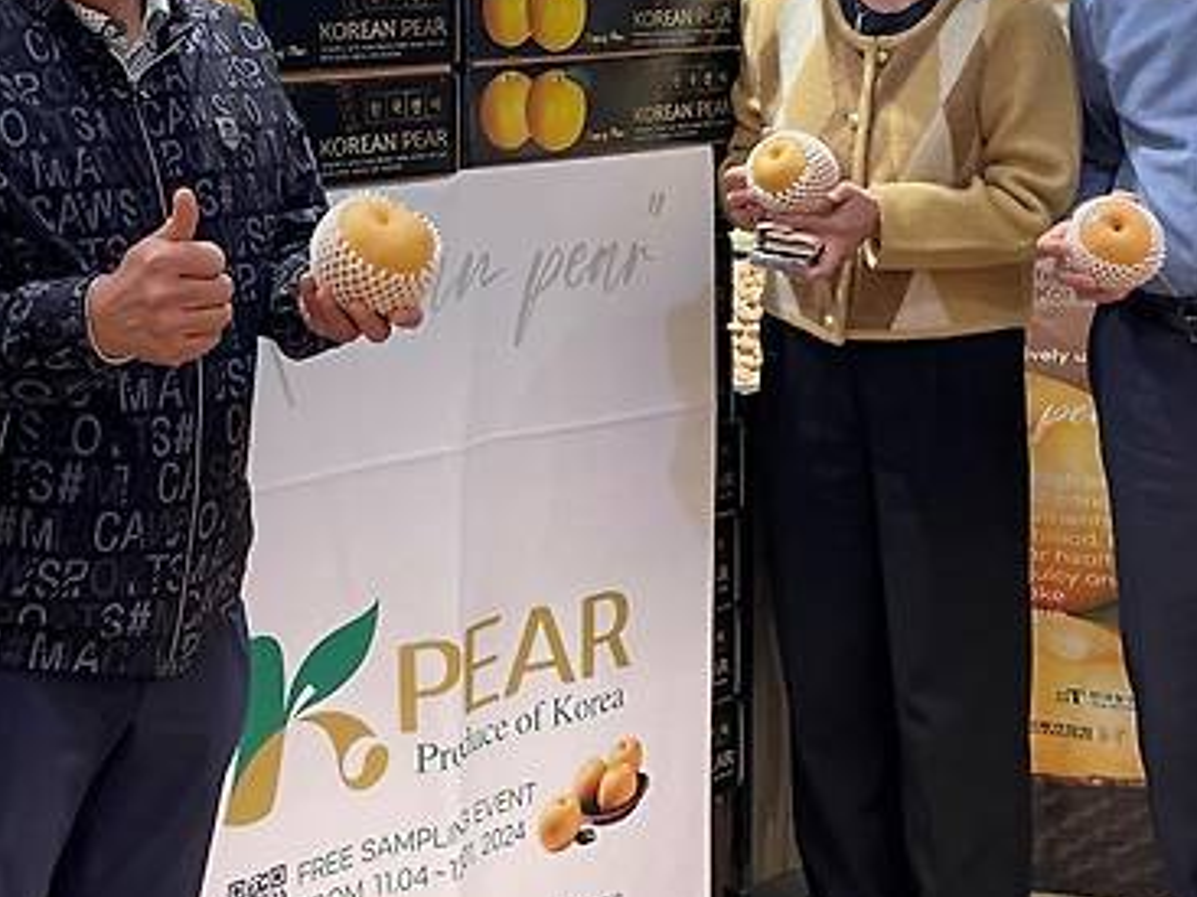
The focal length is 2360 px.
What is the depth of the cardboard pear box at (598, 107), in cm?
301.6
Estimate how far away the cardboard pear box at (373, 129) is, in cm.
274.8
